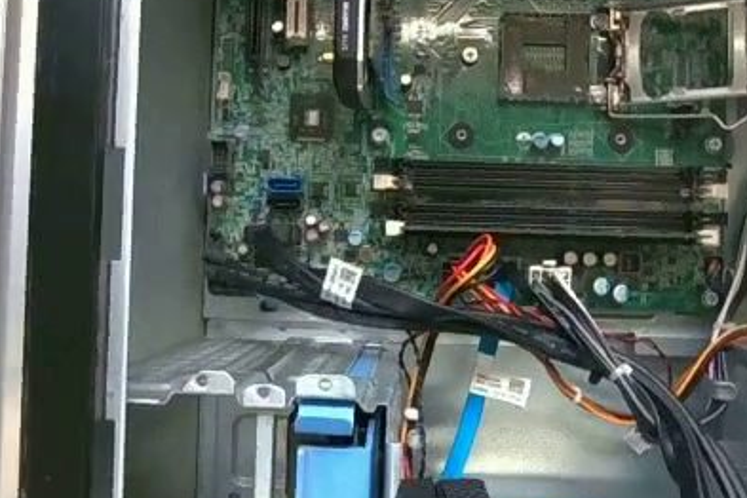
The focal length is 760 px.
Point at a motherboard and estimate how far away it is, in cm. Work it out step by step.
Position in the image: (508, 44)
Edge pixels: (216, 38), (734, 65)
Size in the image = sqrt((734 - 216)^2 + (65 - 38)^2) = 519 px
Real size: about 24.4 cm
Depth = focal length * real size / size in the image = 760 * 24.4 / 519 = 35.7 cm
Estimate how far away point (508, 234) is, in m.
0.349
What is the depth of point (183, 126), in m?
0.325
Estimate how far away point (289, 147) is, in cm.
36.3
